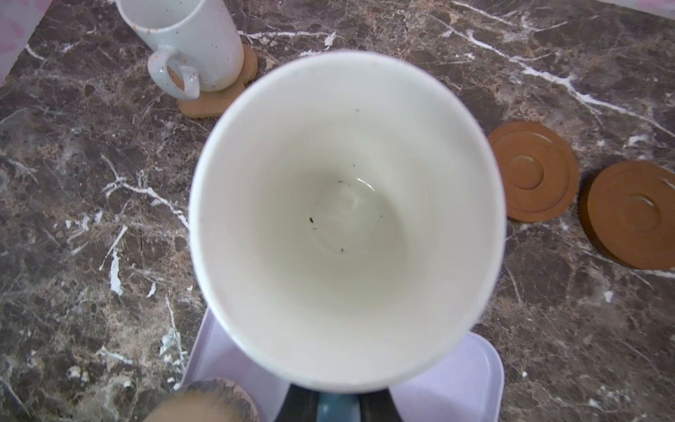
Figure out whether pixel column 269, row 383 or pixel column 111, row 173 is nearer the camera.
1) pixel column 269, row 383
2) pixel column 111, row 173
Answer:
1
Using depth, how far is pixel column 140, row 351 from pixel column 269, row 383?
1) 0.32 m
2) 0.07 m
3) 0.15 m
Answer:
3
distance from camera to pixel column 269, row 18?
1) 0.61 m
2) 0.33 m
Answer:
2
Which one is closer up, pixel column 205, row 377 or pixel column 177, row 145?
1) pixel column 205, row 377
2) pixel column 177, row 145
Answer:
1
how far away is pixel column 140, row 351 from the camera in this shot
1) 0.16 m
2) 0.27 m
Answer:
2
